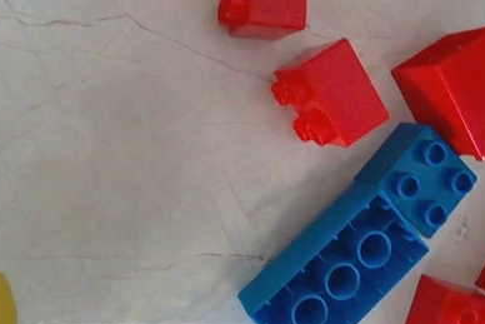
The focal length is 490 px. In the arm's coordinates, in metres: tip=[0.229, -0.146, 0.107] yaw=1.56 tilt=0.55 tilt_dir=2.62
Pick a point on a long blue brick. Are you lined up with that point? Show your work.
Long blue brick: pixel (343, 267)
Where the gripper would land: (186, 212)
Error right in the image ≈ 0.053 m
Error up in the image ≈ -0.019 m
Image right, in the arm's axes = (cos(yaw), sin(yaw)) = (cos(1.56), sin(1.56)) = (0.011, 1.000)
Image up, in the arm's axes = (-sin(yaw), cos(yaw)) = (-1.000, 0.011)
Move = error right × image right + error up × image up = 0.053 × (0.011, 1.000) + (-0.019) × (-1.000, 0.011) = (0.020, 0.053) m
Goal = tip + move = (0.229, -0.146) + (0.020, 0.053) = (0.249, -0.093) m
Distance to move = √(0.020² + 0.053²) = 0.057 m
Lined up (within 0.02 m)? 0.057 ≥ 0.02, so no
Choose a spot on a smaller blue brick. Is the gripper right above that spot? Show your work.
Smaller blue brick: pixel (424, 179)
Where the gripper would land: (186, 212)
Error right in the image ≈ 0.086 m
Error up in the image ≈ 0.011 m
Image right, in the arm's axes = (cos(yaw), sin(yaw)) = (cos(1.56), sin(1.56)) = (0.011, 1.000)
Image up, in the arm's axes = (-sin(yaw), cos(yaw)) = (-1.000, 0.011)
Move = error right × image right + error up × image up = 0.086 × (0.011, 1.000) + 0.011 × (-1.000, 0.011) = (-0.010, 0.086) m
Goal = tip + move = (0.229, -0.146) + (-0.010, 0.086) = (0.219, -0.060) m
Distance to move = √((-0.010)² + 0.086²) = 0.087 m
Lined up (within 0.02 m)? 0.087 ≥ 0.02, so no
